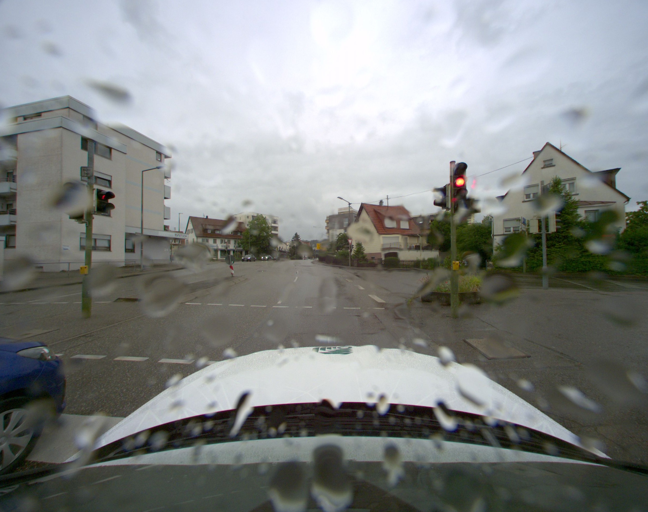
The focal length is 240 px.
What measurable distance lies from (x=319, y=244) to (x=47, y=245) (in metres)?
47.4

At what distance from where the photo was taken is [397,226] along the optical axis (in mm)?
34685

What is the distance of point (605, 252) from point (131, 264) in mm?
42034

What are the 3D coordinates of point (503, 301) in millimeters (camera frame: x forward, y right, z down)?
(6881, 4976, 1309)

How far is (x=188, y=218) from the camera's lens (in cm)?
7237

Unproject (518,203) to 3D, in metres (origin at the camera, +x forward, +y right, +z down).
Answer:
(22.31, 17.52, -4.66)

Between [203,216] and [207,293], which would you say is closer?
[207,293]

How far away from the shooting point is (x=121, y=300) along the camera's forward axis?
7613mm

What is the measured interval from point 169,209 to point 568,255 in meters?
41.9

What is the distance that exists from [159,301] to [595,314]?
1119 cm

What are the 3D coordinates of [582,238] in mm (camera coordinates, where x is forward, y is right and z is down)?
(17485, 18324, -1171)

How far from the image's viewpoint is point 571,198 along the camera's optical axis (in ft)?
61.1

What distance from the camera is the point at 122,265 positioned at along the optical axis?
2465cm

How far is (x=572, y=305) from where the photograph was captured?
20.0 feet

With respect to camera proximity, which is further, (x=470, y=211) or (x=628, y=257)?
(x=628, y=257)

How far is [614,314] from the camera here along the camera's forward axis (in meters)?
5.13

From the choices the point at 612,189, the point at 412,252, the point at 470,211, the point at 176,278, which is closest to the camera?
the point at 470,211

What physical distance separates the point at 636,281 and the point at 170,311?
22595mm

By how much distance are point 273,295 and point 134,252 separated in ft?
89.8

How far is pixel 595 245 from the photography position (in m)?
17.8

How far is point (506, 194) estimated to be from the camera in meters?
22.8

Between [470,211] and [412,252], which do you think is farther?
[412,252]

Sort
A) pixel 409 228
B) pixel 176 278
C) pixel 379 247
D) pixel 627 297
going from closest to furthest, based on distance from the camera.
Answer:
pixel 627 297 < pixel 176 278 < pixel 379 247 < pixel 409 228
